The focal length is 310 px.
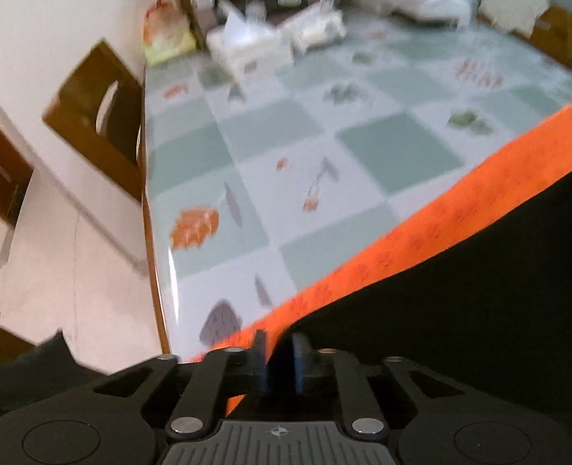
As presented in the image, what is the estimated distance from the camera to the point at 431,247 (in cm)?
19.7

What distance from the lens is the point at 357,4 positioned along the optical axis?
61.4cm

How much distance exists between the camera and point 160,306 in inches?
8.71

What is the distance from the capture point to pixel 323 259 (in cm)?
21.9

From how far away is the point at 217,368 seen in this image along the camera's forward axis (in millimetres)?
83

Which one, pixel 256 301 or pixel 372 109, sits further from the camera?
pixel 372 109

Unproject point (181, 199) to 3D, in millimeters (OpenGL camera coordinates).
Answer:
(-99, 32, -282)

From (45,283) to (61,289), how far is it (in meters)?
0.201

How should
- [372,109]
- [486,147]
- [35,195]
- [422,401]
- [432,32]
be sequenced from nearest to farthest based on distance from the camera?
1. [422,401]
2. [486,147]
3. [372,109]
4. [432,32]
5. [35,195]

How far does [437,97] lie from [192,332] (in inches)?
14.46

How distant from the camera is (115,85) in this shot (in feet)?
1.781

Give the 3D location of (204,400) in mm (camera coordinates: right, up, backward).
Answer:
(-19, -40, -64)

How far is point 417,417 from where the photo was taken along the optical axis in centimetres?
5.5

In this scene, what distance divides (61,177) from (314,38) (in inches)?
32.33

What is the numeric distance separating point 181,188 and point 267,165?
0.088 m

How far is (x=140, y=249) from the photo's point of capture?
1109 millimetres

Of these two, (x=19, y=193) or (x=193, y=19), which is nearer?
(x=193, y=19)

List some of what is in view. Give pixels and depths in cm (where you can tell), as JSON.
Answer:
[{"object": "table", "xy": [283, 161], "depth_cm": 28.8}, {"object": "black garment", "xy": [469, 305]}, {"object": "orange flower-print mat", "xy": [407, 239], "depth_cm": 20.0}, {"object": "tissue box", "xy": [242, 41], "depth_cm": 36.7}]
